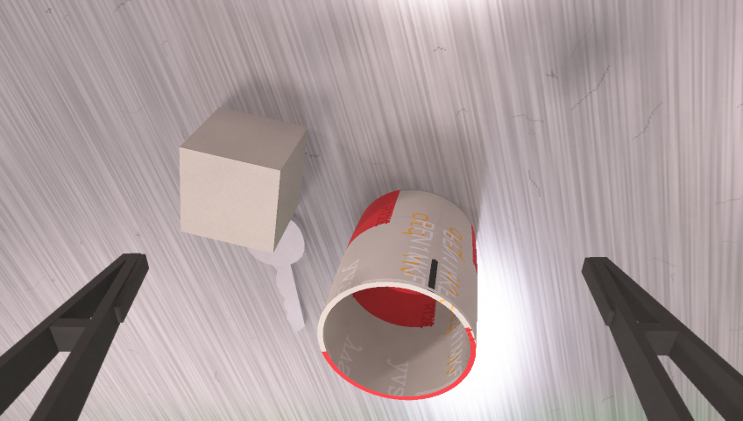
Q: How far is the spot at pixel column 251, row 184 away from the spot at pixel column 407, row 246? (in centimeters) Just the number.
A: 4.9
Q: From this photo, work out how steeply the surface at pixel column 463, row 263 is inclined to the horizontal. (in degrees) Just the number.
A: 89
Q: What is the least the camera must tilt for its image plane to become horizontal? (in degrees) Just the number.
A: 34
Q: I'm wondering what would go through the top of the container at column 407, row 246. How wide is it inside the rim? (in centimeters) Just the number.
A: 4.2
